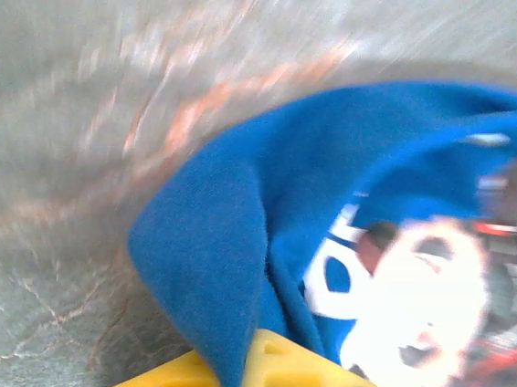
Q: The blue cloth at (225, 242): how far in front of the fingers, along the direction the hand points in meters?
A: Roughly 0.018 m.
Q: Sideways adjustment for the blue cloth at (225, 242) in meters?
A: Roughly 0.004 m to the left for the blue cloth at (225, 242).
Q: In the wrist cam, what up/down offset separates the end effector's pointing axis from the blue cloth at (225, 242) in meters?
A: About 0.023 m up.
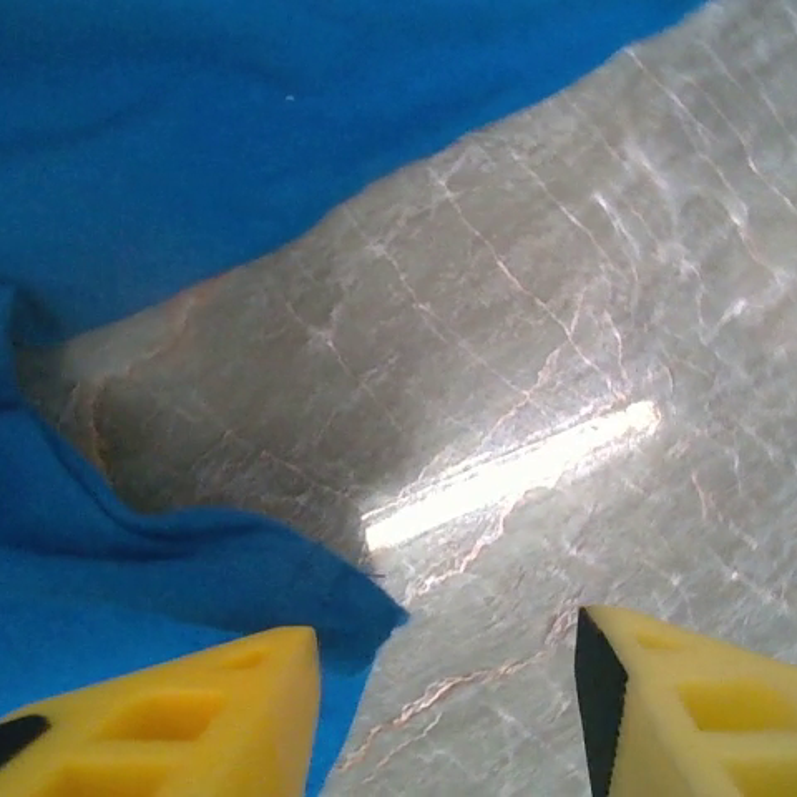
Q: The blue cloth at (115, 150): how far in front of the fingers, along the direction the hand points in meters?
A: Roughly 0.055 m.
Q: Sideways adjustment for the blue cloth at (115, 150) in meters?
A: Roughly 0.060 m to the left for the blue cloth at (115, 150).
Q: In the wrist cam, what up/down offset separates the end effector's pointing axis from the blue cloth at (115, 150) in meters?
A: About 0.062 m up.
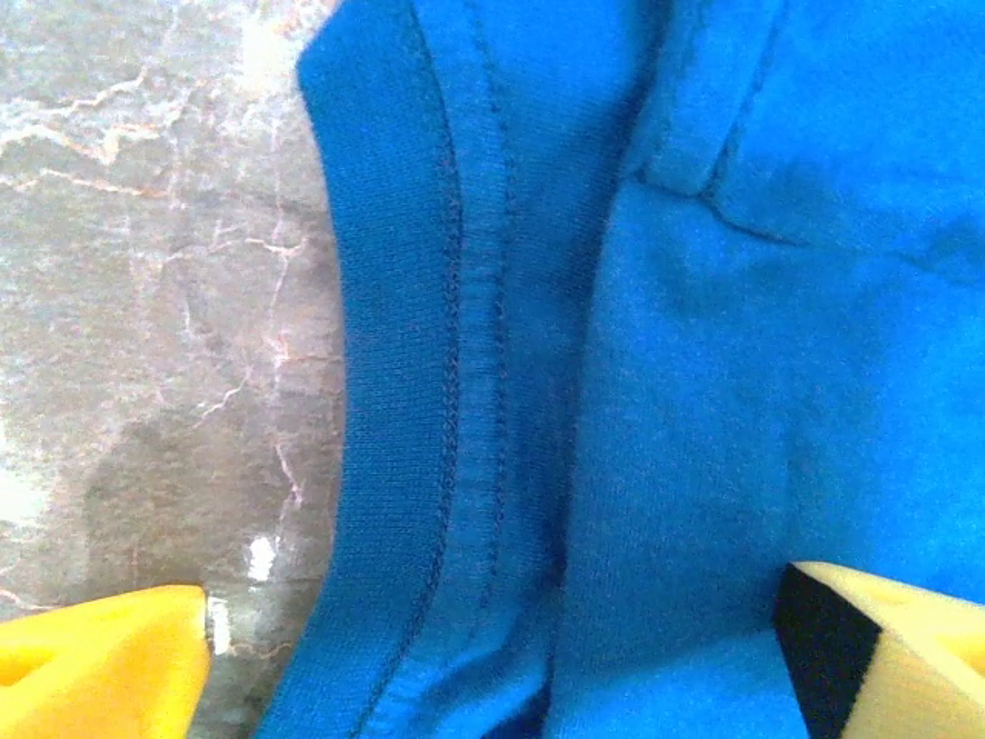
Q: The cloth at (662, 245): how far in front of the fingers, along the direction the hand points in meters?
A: Roughly 0.015 m.
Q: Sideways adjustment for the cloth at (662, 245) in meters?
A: Roughly 0.023 m to the right for the cloth at (662, 245).
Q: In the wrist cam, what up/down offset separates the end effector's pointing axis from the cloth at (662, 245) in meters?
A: About 0.051 m up.
